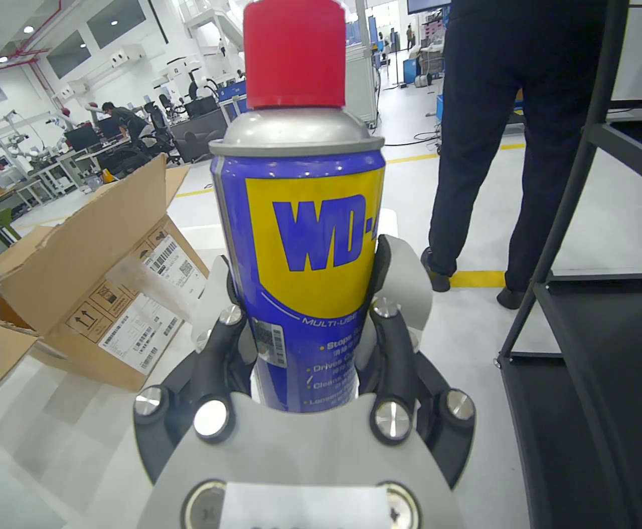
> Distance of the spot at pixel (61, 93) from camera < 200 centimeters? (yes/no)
no
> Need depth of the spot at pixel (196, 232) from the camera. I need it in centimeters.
66.3 centimeters.
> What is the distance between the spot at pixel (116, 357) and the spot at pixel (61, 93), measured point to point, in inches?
Close to 316.7 inches.
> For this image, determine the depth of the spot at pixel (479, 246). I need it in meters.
Roughly 1.150 meters.
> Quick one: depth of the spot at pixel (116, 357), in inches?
That's 12.2 inches.
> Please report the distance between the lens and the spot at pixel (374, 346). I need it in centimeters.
I'd say 8.3 centimeters.
